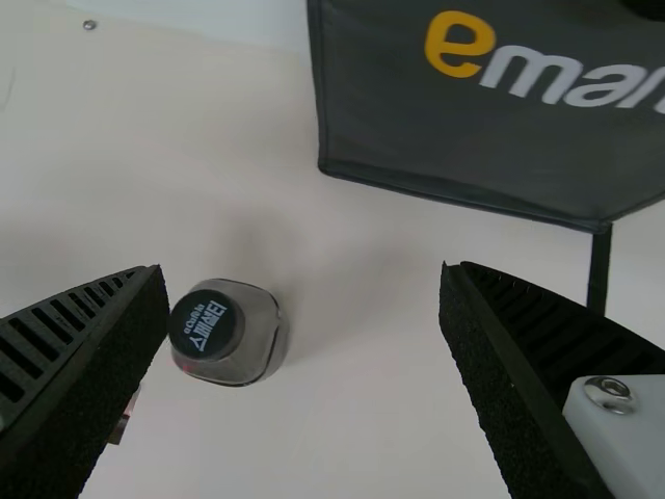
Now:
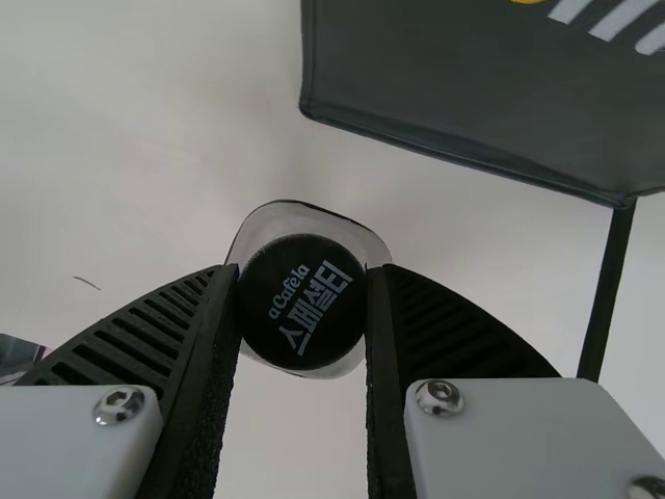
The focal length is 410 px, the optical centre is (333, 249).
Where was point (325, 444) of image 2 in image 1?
[349, 449]
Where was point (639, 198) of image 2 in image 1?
[614, 223]
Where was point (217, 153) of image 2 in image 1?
[253, 205]
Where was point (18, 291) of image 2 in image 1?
hidden
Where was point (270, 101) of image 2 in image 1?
[294, 163]
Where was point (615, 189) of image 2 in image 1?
[590, 216]
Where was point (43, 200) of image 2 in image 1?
[117, 247]
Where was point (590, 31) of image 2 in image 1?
[510, 91]
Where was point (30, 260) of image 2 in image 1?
hidden
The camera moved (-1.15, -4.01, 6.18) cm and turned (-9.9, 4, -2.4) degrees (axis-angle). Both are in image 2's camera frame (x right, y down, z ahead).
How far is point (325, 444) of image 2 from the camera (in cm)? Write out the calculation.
Match in image 1: (349, 449)
Lens distortion: small
Without the rotation = (349, 449) rotated by (9.9, -4, 2.4) degrees = (314, 367)
Disparity in y = 367 − 444 = -77 px
Pixels from centre = 367 − 249 = 118 px
Depth = (focal length × move down − pixels from centre × move ahead) / disparity = (410 × (-4.01) − 118 × 6.18) / (-77) = (-1644.1 − 729.24) / (-77) = -2373.34 / (-77) = 30.8 cm
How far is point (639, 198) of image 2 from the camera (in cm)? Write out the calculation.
Match in image 1: (614, 223)
Lens distortion: small
Without the rotation = (614, 223) rotated by (9.9, -4, 2.4) degrees = (582, 164)
Disparity in x = 582 − 639 = -57 px
Pixels from centre = 582 − 333 = 249 px
Depth = (focal length × move right − pixels from centre × move ahead) / disparity = (410 × (-1.15) − 249 × 6.18) / (-57) = (-471.5 − 1538.82) / (-57) = -2010.32 / (-57) = 35.3 cm
